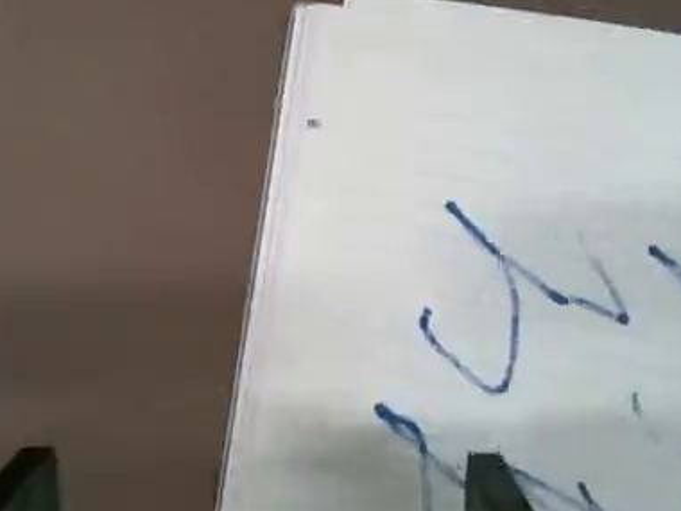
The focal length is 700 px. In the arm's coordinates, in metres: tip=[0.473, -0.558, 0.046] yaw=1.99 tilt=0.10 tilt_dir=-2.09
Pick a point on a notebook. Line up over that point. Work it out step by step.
Notebook: at (563, 244)
Spot straight below the gripper: (286, 402)
Gap right in the image ~ 0.076 m
Gap up in the image ~ 0.046 m
Image right, in the arm's axes = (cos(yaw), sin(yaw)) = (cos(1.99), sin(1.99)) = (-0.407, 0.913)
Image up, in the arm's axes = (-sin(yaw), cos(yaw)) = (-0.913, -0.407)
Move = gap right * image right + gap up * image up = 0.076 * (-0.407, 0.913) + 0.046 * (-0.913, -0.407) = (-0.073, 0.051) m
Goal = tip + move = (0.473, -0.558) + (-0.073, 0.051) = (0.400, -0.507) m
Distance to move = sqrt((-0.073)**2 + 0.051**2) = 0.089 m
Lined up before the move (within 0.02 m)? 0.089 >= 0.02, so no
